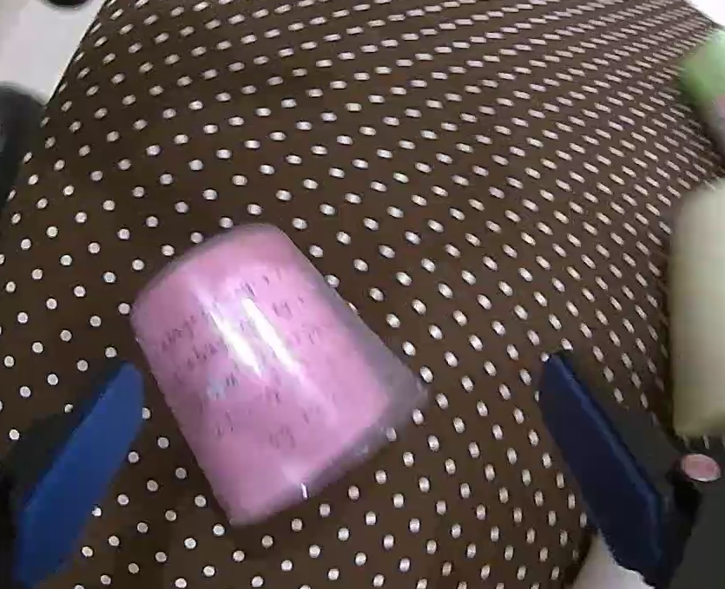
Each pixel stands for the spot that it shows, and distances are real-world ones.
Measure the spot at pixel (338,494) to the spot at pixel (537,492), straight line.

~8.1 cm

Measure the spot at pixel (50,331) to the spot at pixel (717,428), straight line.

~27.7 cm

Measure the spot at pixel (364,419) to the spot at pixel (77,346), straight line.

~10.6 cm

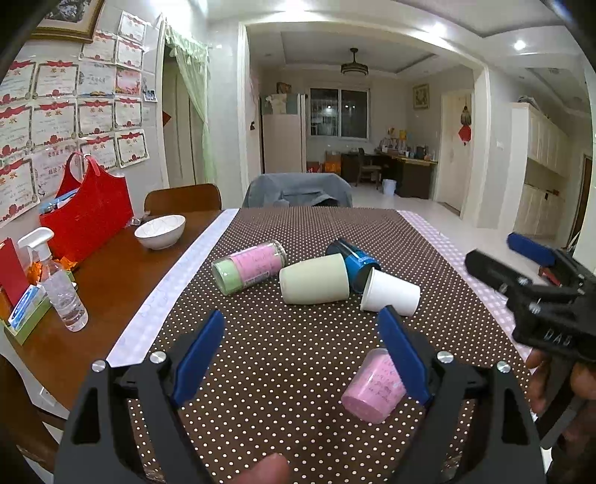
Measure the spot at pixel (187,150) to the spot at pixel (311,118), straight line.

~329.9 cm

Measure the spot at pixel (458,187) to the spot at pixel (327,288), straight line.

~394.1 cm

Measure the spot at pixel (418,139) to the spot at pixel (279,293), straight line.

~474.8 cm

